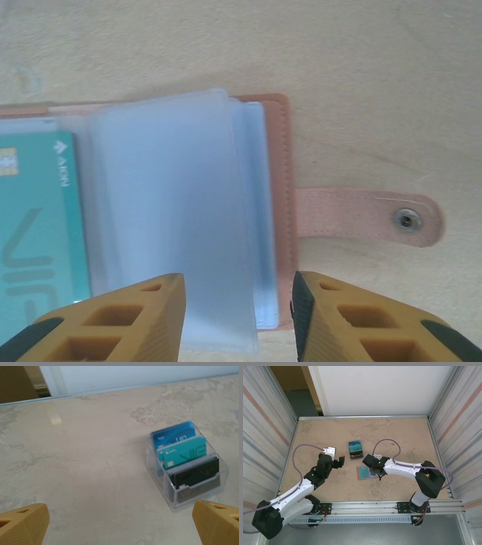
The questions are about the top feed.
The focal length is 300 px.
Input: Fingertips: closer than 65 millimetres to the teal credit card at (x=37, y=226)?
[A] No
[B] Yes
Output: A
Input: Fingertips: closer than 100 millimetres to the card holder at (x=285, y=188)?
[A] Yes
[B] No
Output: A
